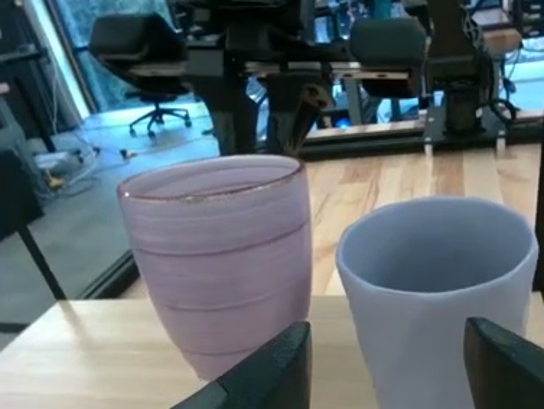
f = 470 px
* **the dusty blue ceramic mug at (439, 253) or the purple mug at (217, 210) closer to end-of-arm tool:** purple mug
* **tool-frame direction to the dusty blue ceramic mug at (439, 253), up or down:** down
